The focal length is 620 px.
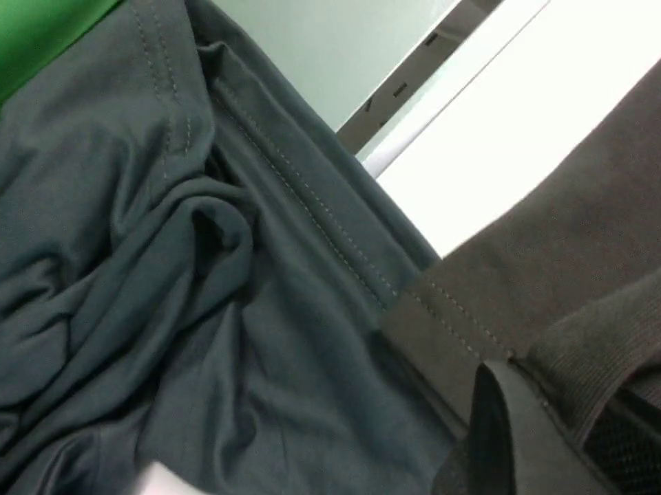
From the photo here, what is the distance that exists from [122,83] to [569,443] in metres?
0.163

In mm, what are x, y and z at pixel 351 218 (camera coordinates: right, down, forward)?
(7, -9, 197)

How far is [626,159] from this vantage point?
0.181 meters

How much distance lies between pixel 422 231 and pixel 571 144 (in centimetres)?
5.0

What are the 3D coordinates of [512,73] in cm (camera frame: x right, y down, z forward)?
(5.6, -5.4, 19.7)

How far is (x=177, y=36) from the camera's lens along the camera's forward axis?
20.1 centimetres

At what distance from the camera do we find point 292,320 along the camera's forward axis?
0.202 meters

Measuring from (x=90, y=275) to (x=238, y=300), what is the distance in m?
0.048

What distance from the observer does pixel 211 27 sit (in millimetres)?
216

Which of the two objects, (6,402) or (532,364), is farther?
(6,402)

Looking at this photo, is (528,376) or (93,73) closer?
(528,376)

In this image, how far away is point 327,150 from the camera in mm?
202

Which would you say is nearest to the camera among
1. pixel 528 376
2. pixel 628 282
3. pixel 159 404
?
pixel 528 376

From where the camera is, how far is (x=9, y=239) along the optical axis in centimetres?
18.0

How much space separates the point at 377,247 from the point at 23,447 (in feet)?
0.424

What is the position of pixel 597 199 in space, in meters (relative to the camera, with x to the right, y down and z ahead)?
(0.076, -0.014, 0.182)

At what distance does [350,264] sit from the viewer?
0.644ft

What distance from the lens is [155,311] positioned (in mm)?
189

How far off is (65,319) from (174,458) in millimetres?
59

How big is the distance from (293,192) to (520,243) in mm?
72

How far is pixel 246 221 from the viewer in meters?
0.190

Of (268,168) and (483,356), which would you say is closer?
(483,356)

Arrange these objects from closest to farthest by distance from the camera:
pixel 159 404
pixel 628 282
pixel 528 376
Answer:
pixel 528 376 < pixel 628 282 < pixel 159 404
